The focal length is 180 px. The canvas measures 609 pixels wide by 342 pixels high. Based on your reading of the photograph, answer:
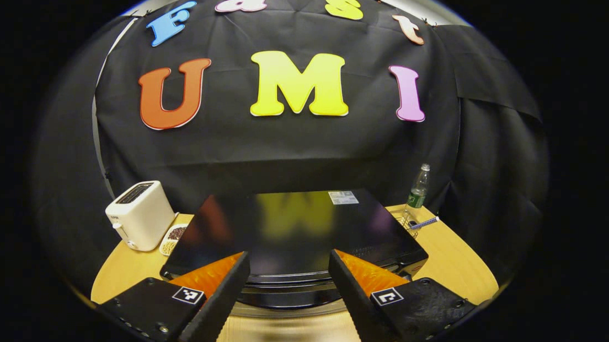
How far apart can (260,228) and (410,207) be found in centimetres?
47.0

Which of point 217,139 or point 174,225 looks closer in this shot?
point 174,225

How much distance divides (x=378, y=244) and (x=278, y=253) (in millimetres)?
109

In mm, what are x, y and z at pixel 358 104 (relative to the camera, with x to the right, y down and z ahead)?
(188, -265, 555)

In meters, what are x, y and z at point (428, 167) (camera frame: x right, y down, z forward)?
(0.356, -0.017, 0.416)

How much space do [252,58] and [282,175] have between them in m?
0.471

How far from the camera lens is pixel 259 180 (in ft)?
1.864

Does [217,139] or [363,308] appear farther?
[217,139]

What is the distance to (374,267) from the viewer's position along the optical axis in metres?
0.101

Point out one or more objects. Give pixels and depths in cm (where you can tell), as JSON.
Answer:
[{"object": "white toaster", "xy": [140, 215]}, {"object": "black electric oven", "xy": [297, 232], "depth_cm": 19.0}]

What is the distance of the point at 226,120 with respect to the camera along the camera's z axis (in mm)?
502

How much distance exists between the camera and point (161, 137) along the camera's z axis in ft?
1.468

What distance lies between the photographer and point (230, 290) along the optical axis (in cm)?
7.9

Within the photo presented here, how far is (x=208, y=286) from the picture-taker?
0.232 feet

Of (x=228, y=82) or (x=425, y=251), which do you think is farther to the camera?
(x=228, y=82)

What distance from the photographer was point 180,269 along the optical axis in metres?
0.115

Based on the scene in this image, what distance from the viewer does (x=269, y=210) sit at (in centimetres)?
23.3

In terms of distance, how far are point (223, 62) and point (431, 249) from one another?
869 mm
